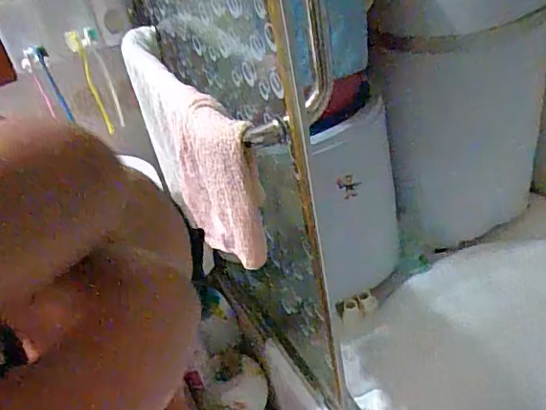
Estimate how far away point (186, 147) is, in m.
0.578
